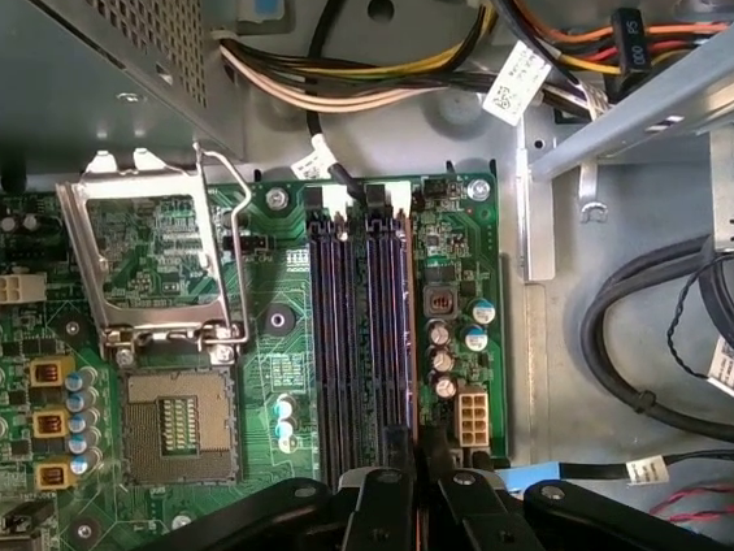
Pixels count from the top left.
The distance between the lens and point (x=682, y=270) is 17.9cm.
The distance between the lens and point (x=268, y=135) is 19.5cm.
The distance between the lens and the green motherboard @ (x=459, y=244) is 18.4cm.
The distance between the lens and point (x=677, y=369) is 19.7cm.
